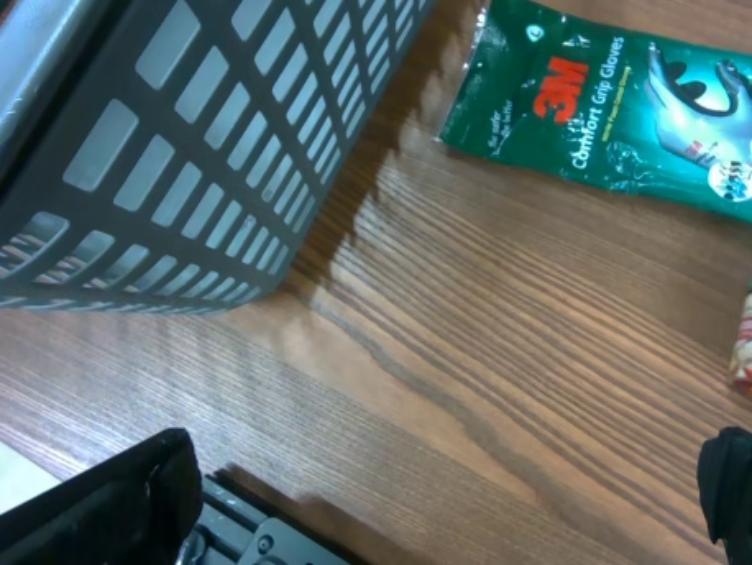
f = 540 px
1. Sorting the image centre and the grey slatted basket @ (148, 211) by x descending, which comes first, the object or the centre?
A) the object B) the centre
B
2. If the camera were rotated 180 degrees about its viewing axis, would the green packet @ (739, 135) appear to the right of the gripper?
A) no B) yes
A
